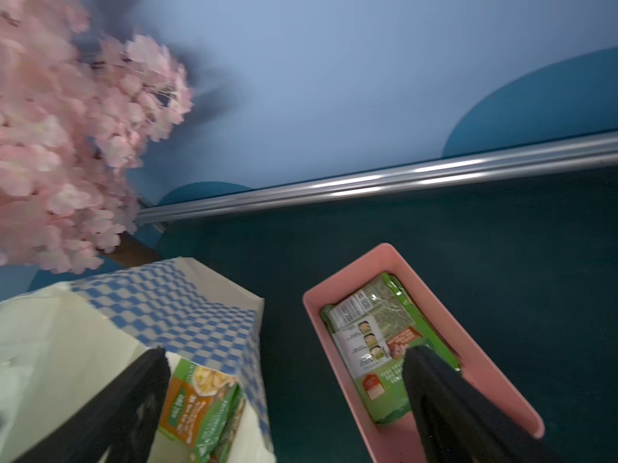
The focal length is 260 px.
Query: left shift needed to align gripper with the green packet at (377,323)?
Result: No
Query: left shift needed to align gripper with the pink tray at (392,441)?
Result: No
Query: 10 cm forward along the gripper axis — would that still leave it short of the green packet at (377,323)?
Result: Yes
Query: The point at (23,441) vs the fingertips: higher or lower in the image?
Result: Lower
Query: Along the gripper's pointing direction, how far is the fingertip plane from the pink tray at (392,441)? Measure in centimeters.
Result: About 11.7 cm
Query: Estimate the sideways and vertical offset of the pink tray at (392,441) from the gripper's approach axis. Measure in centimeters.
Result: 13.5 cm to the right, 28.3 cm down
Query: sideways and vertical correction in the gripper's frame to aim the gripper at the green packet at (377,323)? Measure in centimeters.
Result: 14.5 cm to the right, 22.2 cm down
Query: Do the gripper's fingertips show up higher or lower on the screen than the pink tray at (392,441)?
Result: Higher
